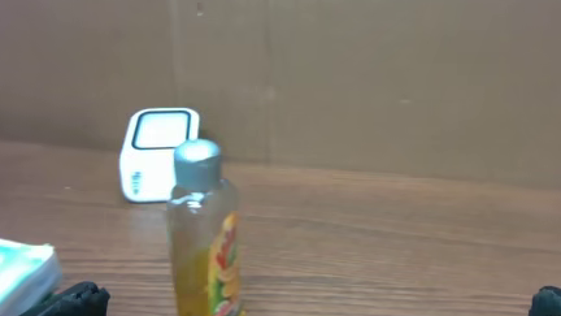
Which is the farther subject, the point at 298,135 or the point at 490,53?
the point at 298,135

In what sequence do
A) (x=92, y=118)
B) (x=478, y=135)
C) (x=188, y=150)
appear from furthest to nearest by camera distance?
(x=92, y=118) > (x=478, y=135) > (x=188, y=150)

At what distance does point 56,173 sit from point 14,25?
0.811ft

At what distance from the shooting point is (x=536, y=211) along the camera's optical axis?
0.52 metres

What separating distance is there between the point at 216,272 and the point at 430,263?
0.23 m

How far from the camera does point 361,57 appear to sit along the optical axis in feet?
1.87

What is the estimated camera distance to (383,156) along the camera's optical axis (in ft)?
2.03

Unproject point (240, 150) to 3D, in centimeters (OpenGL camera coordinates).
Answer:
(-6.0, 1.3, -67.5)

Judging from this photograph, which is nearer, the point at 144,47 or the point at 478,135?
the point at 478,135

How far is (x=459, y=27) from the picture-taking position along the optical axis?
52.3cm

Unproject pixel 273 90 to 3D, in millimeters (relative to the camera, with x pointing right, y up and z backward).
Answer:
(-8, 99, -622)

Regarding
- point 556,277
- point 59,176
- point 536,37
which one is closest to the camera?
point 556,277

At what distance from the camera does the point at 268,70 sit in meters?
0.61

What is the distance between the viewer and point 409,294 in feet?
1.26

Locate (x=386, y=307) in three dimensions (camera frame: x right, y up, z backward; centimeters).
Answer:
(9.5, -13.4, -37.0)

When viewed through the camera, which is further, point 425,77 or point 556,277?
point 425,77

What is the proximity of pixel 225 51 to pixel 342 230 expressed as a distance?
0.31 meters

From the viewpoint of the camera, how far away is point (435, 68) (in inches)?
21.65

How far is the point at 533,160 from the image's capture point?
0.56 metres

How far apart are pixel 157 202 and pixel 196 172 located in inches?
11.67

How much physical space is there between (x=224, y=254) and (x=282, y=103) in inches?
14.10

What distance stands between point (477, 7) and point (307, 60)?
0.770 ft

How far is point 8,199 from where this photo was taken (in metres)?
0.57
